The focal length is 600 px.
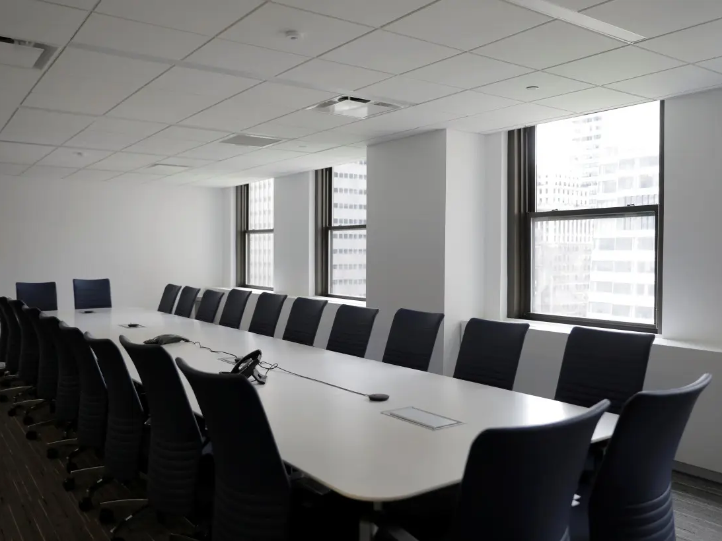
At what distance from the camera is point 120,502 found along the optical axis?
12.0ft

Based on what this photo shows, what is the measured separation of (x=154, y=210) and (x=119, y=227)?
69 centimetres

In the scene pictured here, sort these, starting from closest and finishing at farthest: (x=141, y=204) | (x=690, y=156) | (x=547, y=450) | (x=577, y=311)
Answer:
1. (x=547, y=450)
2. (x=690, y=156)
3. (x=577, y=311)
4. (x=141, y=204)

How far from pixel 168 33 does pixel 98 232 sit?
7.48 meters

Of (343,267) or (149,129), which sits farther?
(343,267)

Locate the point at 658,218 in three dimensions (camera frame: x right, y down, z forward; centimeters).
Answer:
(253, -45, 511)

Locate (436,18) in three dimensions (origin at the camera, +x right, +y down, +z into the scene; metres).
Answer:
(0.41, -1.36, 3.24)

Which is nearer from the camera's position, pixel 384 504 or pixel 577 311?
pixel 384 504

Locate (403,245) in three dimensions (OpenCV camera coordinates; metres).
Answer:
(0.47, -0.28, 6.56)

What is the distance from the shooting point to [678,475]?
14.5 feet

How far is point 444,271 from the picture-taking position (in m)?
6.08

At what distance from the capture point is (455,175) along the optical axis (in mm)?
6162

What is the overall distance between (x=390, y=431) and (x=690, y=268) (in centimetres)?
331

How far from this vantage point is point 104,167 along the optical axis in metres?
8.80

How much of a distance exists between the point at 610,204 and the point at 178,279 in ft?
26.1

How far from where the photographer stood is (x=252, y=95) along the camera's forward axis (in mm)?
4823

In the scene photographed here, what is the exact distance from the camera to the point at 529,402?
10.4 ft

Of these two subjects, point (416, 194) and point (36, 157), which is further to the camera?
point (36, 157)

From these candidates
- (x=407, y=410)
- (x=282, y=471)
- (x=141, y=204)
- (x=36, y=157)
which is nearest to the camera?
(x=282, y=471)

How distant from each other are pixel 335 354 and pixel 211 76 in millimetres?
2242

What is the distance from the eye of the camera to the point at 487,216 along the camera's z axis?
6412 millimetres

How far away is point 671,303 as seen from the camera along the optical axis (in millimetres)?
4844

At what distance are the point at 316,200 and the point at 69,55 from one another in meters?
5.43
